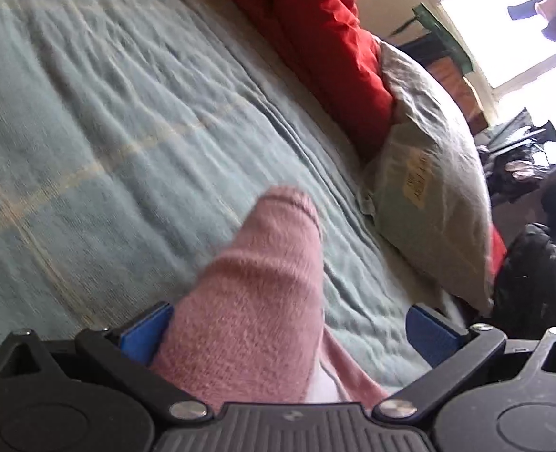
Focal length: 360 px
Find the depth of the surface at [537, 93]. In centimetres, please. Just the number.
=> 192.0
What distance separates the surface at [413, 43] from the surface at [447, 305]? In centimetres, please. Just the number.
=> 140.3
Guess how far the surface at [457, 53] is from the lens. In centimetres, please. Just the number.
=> 143.3
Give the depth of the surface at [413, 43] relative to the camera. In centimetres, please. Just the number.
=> 151.8
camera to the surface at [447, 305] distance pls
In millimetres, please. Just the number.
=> 682
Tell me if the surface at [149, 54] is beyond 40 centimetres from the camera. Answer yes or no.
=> No.
